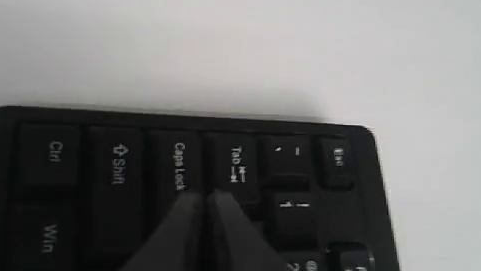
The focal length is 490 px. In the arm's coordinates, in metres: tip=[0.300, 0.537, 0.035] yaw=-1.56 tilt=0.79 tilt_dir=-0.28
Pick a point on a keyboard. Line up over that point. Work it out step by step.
Keyboard: at (60, 192)
Spot straight below the gripper: (162, 269)
Error right in the picture ~ -0.035 m
Error up in the picture ~ 0.017 m
Picture right, in the arm's axes = (cos(yaw), sin(yaw)) = (cos(-1.56), sin(-1.56)) = (0.011, -1.000)
Picture up, in the arm's axes = (-sin(yaw), cos(yaw)) = (1.000, 0.011)
Move = error right * picture right + error up * picture up = -0.035 * (0.011, -1.000) + 0.017 * (1.000, 0.011) = (0.017, 0.035) m
Goal = tip + move = (0.300, 0.537) + (0.017, 0.035) = (0.317, 0.572) m
Length of the move = sqrt(0.017**2 + 0.035**2) = 0.039 m
Already lined up (within 0.02 m)? 0.039 >= 0.02, so no
